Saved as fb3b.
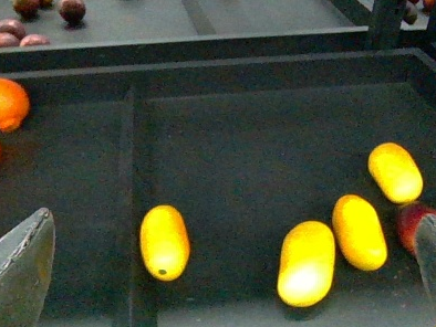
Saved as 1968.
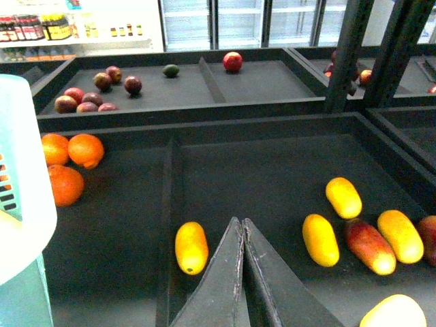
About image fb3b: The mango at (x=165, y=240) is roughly 6.4 cm across.
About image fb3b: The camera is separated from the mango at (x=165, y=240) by 55.6 cm.
